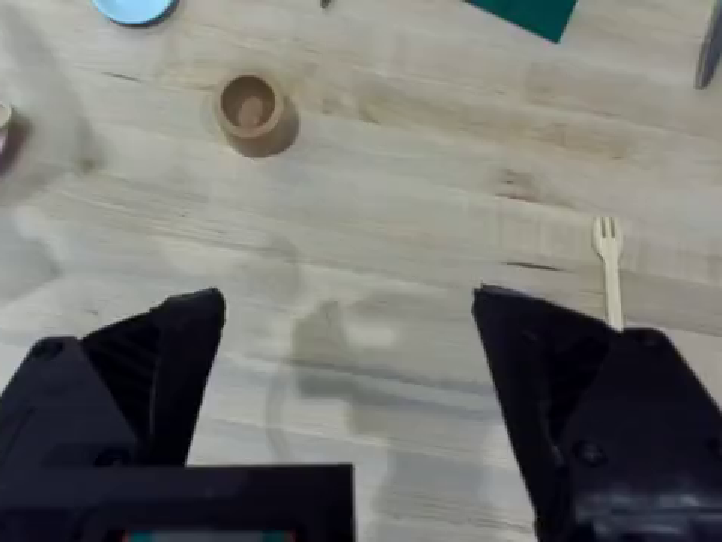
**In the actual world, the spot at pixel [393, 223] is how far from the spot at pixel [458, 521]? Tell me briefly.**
roughly 0.264 metres

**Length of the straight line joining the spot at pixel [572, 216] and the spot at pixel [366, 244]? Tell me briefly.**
Roughly 0.190 metres in a straight line.

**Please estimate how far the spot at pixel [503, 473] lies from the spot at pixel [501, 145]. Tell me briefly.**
Somewhere around 0.292 metres.

